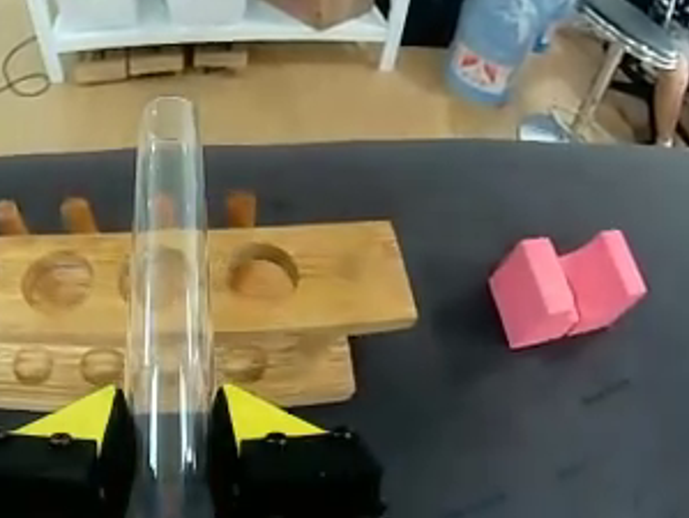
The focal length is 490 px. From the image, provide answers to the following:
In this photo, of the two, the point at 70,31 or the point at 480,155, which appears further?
the point at 70,31

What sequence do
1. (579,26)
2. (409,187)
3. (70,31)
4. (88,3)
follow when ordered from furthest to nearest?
(579,26)
(70,31)
(88,3)
(409,187)

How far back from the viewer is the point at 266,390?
19.3 cm

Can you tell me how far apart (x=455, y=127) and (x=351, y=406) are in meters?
1.462

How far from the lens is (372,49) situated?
1684 mm

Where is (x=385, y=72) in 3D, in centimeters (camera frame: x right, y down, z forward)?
(17.2, -63.5, 162.0)

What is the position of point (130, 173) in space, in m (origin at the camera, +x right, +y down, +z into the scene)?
(-0.119, -0.048, 0.250)

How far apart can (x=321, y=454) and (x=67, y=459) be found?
4.3 centimetres

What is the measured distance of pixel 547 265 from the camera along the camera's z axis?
0.229m

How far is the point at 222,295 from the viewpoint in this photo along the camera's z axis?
13.1 cm

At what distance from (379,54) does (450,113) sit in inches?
13.91

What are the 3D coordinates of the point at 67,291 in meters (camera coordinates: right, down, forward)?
(-0.079, 0.011, 0.125)

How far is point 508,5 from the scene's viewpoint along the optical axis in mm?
1338

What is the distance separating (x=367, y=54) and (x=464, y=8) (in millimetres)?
404

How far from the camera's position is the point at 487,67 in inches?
59.61

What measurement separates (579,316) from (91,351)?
0.242 metres

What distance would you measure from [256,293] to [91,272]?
1.94 inches

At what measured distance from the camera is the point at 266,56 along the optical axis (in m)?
1.548

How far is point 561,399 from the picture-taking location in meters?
0.238

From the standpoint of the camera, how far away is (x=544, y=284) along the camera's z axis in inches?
8.79

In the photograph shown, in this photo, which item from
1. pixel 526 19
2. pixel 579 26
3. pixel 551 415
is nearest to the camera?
pixel 551 415

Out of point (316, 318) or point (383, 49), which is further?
point (383, 49)

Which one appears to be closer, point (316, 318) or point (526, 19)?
point (316, 318)
